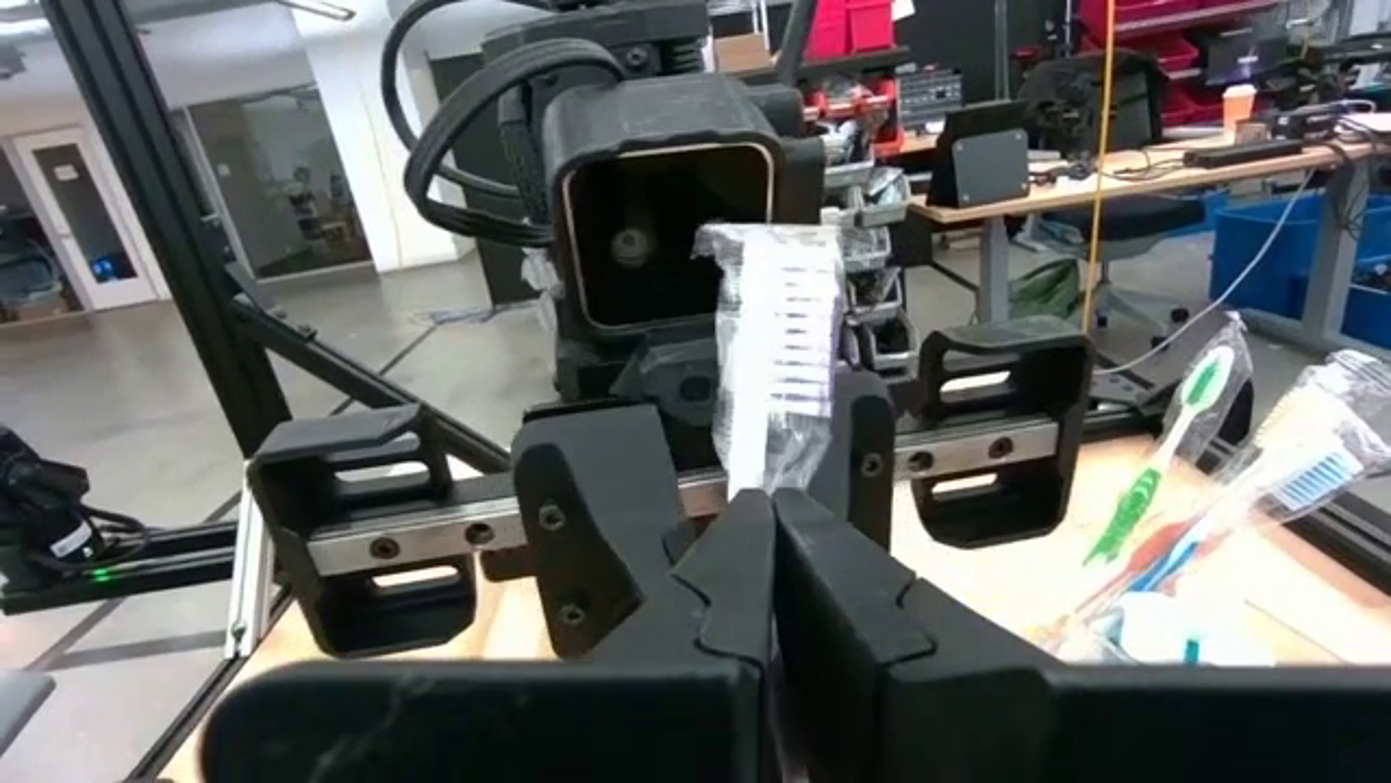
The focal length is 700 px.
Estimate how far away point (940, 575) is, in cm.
46.8
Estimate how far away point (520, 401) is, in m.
3.08
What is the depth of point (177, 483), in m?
2.77
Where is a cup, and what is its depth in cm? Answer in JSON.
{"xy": [1239, 98], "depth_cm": 233.1}
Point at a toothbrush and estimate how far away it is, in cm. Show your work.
Location: (1205, 383)
Edges: (1103, 562), (1226, 347)
Size in the image = sqrt((1226 - 1103)**2 + (562 - 347)**2) = 248 px
True size ~ 11.6 cm
Depth = focal length * true size / size in the image = 700 * 11.6 / 248 = 32.7 cm
